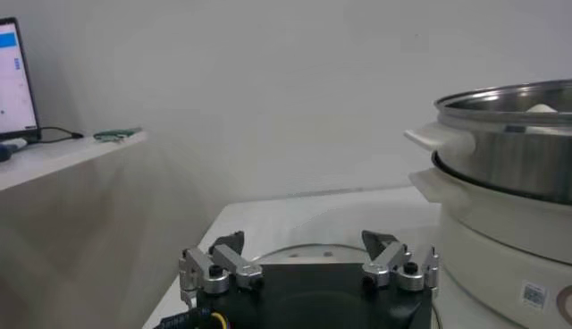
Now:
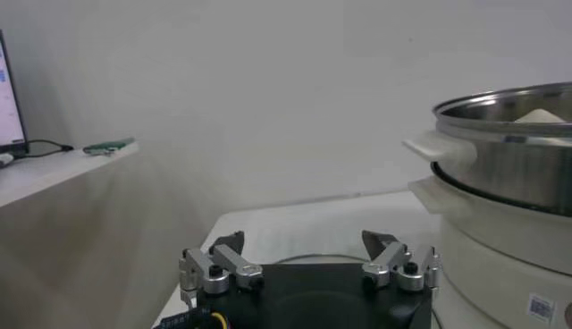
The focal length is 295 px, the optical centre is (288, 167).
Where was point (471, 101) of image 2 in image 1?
[474, 96]
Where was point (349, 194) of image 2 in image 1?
[351, 188]
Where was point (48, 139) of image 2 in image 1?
[60, 127]
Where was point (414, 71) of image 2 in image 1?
[419, 68]
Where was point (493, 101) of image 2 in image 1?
[496, 97]
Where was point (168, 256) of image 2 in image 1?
[172, 244]
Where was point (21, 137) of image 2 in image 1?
[33, 123]
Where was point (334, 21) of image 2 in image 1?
[341, 16]
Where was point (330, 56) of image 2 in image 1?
[336, 51]
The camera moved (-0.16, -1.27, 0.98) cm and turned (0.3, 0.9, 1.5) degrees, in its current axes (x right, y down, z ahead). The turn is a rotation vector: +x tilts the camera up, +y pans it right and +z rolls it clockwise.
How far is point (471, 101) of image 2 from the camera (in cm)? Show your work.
Same point in image 1: (474, 96)
Lens distortion: small
With the camera's turn undone = (474, 96) rotated by (-0.3, -0.9, -1.5) degrees = (465, 94)
Shift in y = 94 − 101 = -7 px, too small to triangulate
Depth by eye ≈ 41.1 cm
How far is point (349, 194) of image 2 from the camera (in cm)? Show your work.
Same point in image 1: (351, 188)
Lens distortion: small
With the camera's turn undone = (351, 188) rotated by (-0.3, -0.9, -1.5) degrees = (347, 188)
Shift in y = 188 − 194 = -6 px, too small to triangulate
Depth by eye ≈ 68.0 cm
